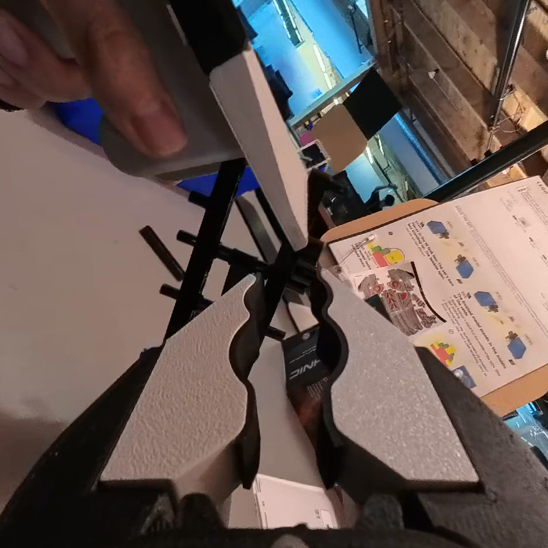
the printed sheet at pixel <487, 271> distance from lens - 539 mm
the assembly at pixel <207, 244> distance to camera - 143 mm
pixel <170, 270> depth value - 329 mm
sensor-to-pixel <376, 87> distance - 1972 mm
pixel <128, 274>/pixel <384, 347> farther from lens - Pixel <128, 274>
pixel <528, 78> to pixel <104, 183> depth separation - 3873 mm
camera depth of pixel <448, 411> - 72 mm
